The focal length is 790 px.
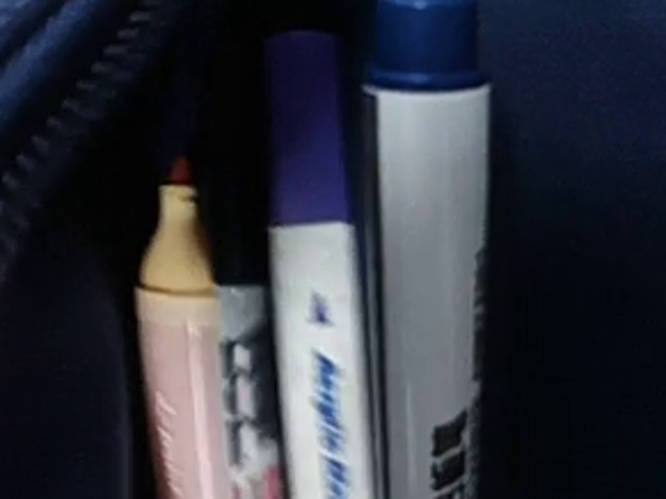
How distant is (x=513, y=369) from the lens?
98mm

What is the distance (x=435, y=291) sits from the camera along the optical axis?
75 millimetres

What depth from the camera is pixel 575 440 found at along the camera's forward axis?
9.3 cm

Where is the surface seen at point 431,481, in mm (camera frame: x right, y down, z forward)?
(10, 25, 81)

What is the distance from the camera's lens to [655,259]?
8.2 centimetres

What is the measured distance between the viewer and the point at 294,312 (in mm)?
121

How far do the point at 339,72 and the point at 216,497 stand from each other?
0.080m

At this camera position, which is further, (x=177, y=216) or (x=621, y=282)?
(x=177, y=216)

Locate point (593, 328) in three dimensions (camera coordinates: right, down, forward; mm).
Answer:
(31, 10, 89)

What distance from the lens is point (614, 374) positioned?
8.8 centimetres

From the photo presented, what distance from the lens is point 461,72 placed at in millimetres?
70

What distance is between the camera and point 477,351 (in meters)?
0.079

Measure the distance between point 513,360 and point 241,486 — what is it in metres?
0.063

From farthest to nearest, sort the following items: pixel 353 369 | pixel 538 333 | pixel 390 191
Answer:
pixel 353 369 > pixel 538 333 > pixel 390 191

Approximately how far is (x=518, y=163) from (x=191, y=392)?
0.074 meters

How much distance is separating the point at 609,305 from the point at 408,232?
29 millimetres

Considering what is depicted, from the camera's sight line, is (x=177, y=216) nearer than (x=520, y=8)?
No

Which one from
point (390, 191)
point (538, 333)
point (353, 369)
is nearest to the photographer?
point (390, 191)

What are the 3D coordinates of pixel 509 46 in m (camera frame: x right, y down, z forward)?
(0.022, -0.025, 0.094)

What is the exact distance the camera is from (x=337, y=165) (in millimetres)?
116

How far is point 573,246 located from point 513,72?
23 mm

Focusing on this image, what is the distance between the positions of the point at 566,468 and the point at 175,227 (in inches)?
3.03
